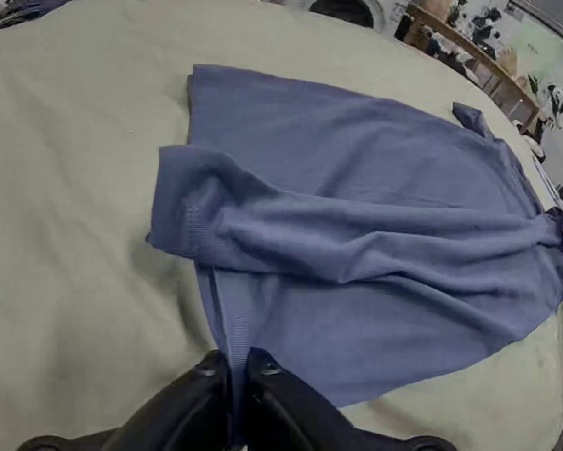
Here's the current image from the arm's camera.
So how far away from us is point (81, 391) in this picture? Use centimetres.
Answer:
8.4 cm.
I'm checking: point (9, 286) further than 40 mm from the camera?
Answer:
Yes.
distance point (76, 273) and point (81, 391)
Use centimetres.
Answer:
6.5 cm.
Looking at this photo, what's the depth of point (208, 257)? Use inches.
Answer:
5.2 in.
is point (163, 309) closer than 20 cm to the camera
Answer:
Yes.
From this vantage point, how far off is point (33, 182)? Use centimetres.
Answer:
12.6 cm.
